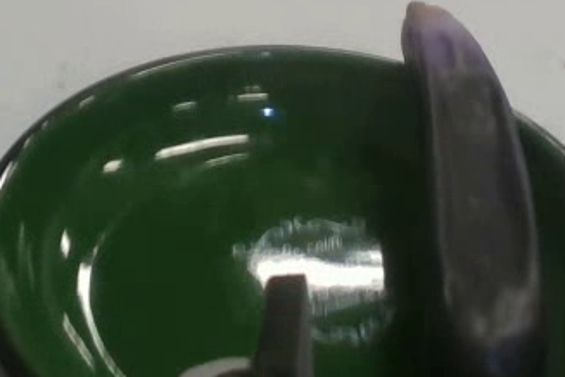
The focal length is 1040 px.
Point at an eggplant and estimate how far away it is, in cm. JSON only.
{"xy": [474, 204], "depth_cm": 35.3}
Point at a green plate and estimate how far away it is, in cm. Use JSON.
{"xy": [135, 236], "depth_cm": 37.7}
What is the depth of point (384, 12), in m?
0.555
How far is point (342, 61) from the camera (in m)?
0.437
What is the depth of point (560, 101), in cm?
50.3
